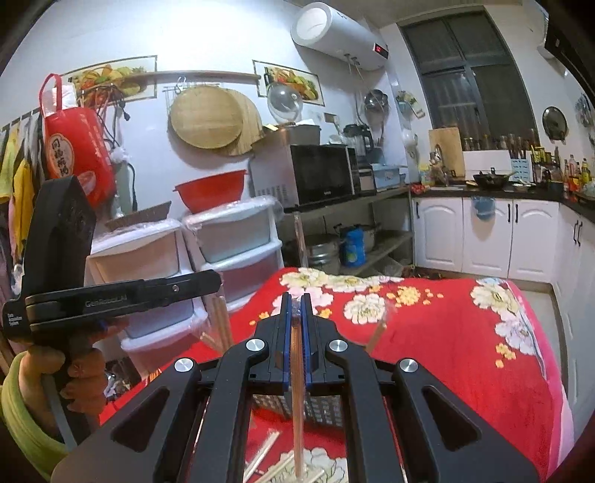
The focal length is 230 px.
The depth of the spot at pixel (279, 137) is 34.8 inches.
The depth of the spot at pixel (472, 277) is 53.1 inches.
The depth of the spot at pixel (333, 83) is 59.0 inches.
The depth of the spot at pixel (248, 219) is 30.9 inches.
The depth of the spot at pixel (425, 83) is 63.7 inches.
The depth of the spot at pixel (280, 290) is 26.2 inches.
